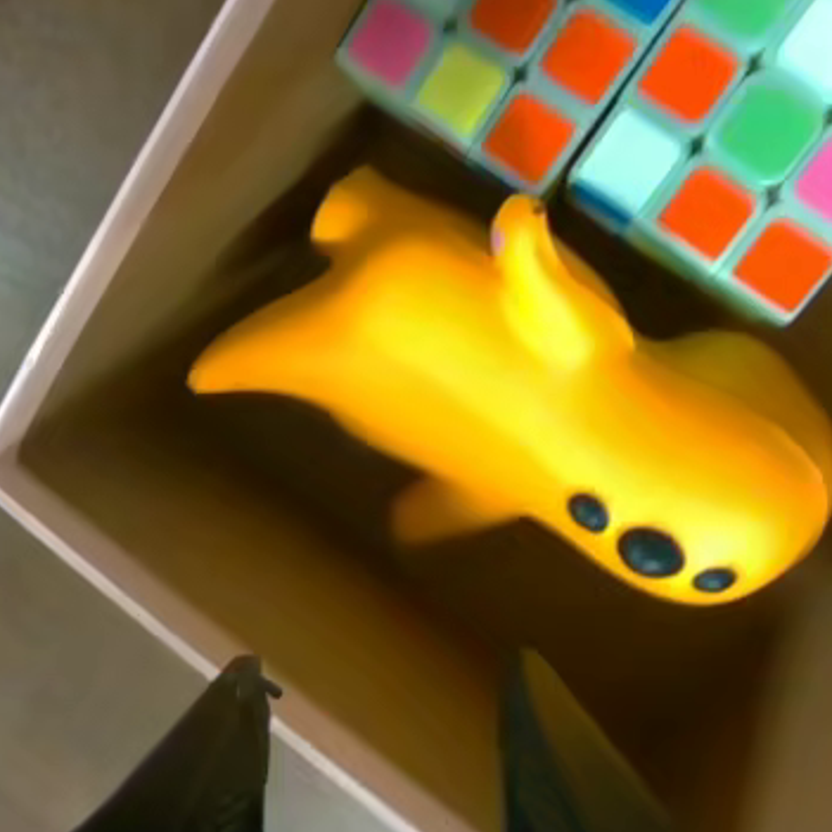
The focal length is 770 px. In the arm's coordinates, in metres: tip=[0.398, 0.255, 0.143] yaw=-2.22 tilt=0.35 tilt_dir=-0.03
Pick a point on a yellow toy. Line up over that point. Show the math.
Yellow toy: pixel (655, 444)
Where the gripper would land: (449, 492)
Offset right in the image ≈ 0.047 m
Offset up in the image ≈ 0.018 m
Image right, in the arm's axes = (cos(yaw), sin(yaw)) = (cos(-2.22), sin(-2.22)) = (-0.605, -0.797)
Image up, in the arm's axes = (-sin(yaw), cos(yaw)) = (0.797, -0.605)
Move = offset right · image right + offset up · image up = 0.047 · (-0.605, -0.797) + 0.018 · (0.797, -0.605) = (-0.014, -0.048) m
Target = tip + move = (0.398, 0.255) + (-0.014, -0.048) = (0.384, 0.207) m
Length of the move = √((-0.014)² + (-0.048)²) = 0.050 m
Lined up before moving (within 0.02 m)? 0.050 ≥ 0.02, so no
